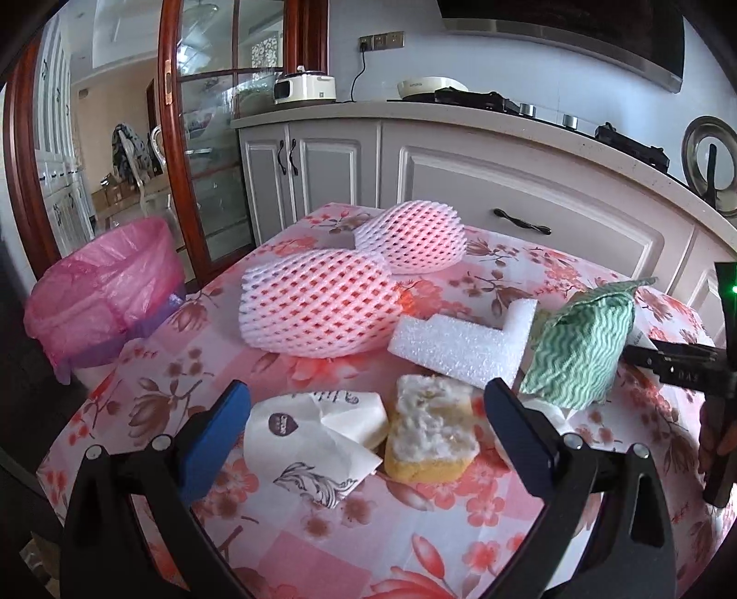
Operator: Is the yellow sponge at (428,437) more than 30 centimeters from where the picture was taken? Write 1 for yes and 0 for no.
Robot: 0
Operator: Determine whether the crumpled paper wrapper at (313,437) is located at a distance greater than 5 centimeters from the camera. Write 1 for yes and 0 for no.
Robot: 1
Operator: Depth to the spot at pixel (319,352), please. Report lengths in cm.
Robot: roughly 20.0 centimeters
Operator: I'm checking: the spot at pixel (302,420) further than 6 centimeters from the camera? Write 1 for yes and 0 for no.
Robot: 1
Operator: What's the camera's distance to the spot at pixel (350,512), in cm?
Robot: roughly 12.9 centimeters
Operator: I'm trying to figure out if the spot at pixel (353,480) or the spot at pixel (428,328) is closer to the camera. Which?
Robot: the spot at pixel (353,480)
